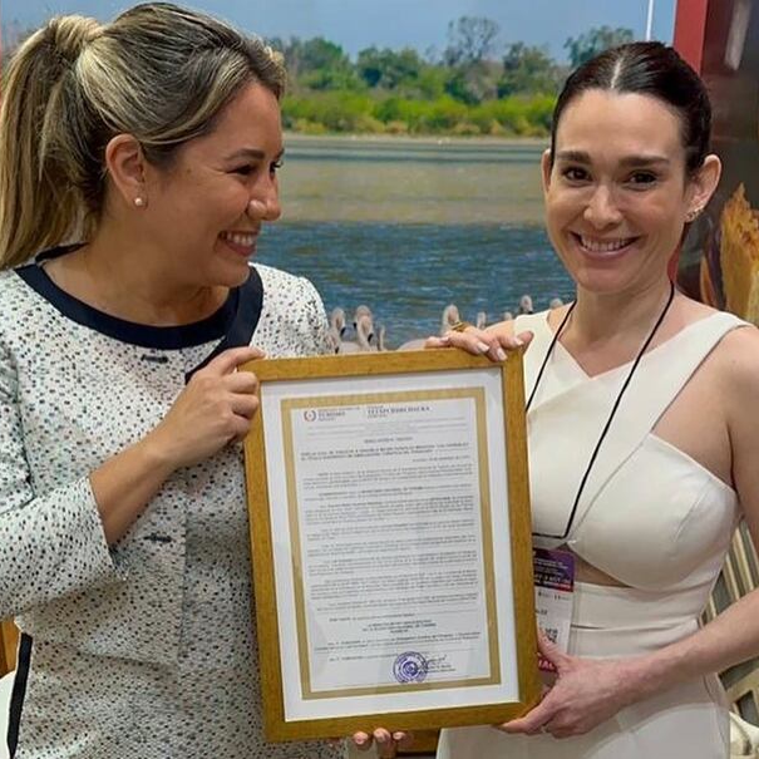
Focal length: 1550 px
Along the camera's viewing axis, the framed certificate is 1.43 m out.
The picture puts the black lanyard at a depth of 1.50 m.
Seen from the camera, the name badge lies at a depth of 1.51 m.
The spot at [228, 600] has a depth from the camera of 1.41 m.
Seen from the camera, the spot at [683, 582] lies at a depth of 1.50 m.
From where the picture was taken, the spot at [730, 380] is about 1.45 m away.
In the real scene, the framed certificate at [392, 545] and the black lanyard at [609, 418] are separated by 0.25 m, point to point.
